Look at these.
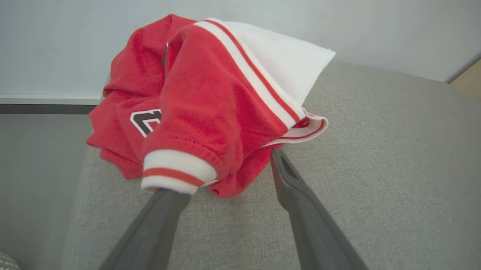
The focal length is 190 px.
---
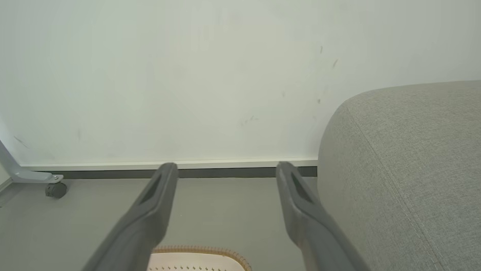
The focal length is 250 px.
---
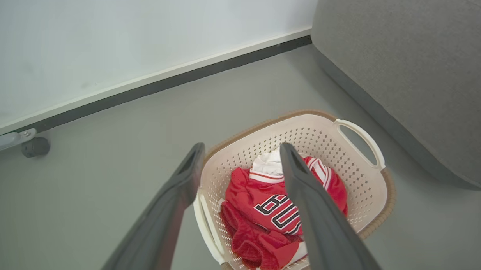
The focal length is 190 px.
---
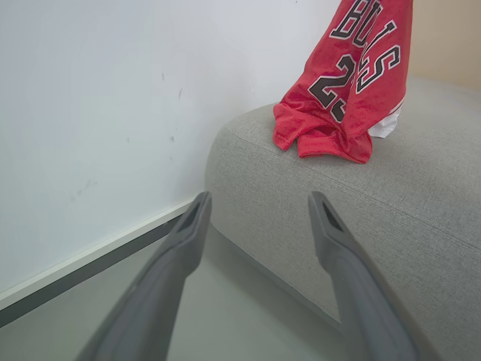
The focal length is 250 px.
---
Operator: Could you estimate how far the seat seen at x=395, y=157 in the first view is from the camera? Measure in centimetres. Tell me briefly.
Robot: The depth is 18.0 centimeters.
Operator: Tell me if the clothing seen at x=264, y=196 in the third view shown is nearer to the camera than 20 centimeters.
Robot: no
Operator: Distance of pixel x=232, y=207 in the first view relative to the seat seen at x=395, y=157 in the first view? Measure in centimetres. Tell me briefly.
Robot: Straight line: 17.9 centimeters.
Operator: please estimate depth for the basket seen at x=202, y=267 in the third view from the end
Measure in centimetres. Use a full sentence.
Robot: The basket seen at x=202, y=267 in the third view from the end sits about 43.7 centimeters away.
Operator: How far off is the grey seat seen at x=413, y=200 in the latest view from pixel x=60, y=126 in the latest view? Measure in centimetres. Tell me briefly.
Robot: They're about 51.7 centimeters apart.
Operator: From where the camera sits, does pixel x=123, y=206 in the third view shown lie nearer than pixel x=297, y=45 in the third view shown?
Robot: yes
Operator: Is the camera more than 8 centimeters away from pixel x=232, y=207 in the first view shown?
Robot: yes
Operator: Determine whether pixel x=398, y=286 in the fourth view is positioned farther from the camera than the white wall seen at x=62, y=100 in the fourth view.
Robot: no
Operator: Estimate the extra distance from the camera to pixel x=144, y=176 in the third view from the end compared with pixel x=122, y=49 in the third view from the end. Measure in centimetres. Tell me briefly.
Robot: 19.4 centimeters farther.
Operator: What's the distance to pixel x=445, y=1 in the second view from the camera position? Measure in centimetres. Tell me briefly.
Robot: Its depth is about 52.6 centimeters.
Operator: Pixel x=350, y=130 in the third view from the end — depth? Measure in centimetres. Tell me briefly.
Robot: It's about 41.5 centimeters away.
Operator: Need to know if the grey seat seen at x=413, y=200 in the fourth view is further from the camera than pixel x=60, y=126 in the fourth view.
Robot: no
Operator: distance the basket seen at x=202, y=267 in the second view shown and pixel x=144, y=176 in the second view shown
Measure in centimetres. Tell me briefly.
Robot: Best guess: 49.1 centimeters.
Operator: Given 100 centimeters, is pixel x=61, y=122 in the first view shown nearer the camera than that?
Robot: yes
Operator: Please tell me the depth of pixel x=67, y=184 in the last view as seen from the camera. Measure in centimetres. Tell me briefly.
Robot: Maybe 43.1 centimeters.
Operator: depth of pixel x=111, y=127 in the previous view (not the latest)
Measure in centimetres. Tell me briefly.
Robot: Its depth is about 55.8 centimeters.
